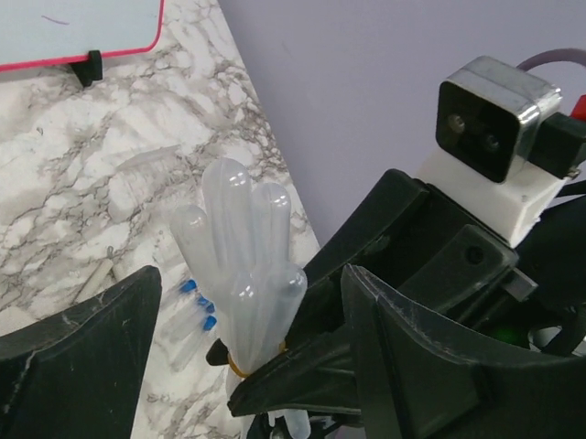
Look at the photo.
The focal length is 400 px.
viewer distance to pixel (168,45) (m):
0.580
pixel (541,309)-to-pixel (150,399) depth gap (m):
0.151
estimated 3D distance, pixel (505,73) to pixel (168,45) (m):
0.533
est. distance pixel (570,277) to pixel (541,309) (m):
0.042
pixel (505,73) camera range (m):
0.168
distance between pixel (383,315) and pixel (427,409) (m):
0.028
